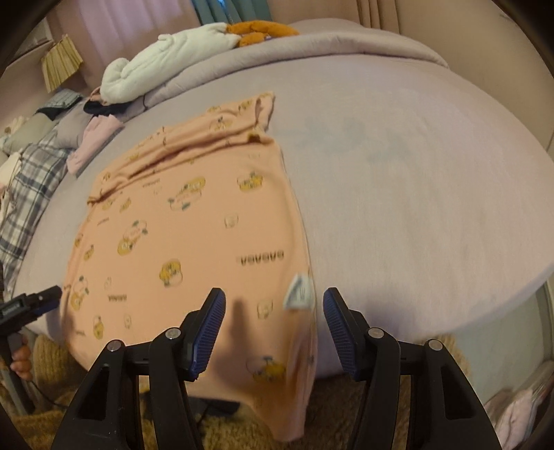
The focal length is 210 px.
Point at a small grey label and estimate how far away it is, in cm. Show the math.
Pixel: (298, 292)
Edge pixels: (287, 291), (314, 292)
Span in the image = √((314 - 287)² + (292 - 291)²) = 27 px
Physical span ≈ 1.7 cm
Distance from the camera = focal length · physical span / span in the image = 210 · 1.7 / 27 = 13.2 cm
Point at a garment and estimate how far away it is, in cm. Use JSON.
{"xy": [180, 222], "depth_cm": 19.1}
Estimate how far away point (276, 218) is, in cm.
16.5
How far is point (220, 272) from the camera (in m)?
0.150
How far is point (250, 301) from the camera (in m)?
0.133
